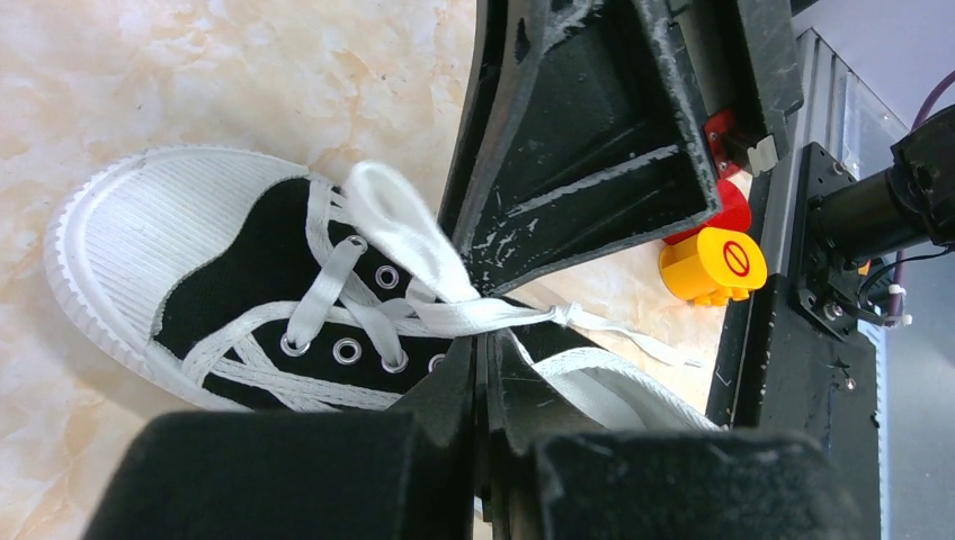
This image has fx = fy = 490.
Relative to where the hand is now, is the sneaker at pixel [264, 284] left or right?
left
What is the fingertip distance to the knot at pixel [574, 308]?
roughly 11.8 cm
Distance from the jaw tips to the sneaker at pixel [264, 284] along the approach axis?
roughly 1.6 cm
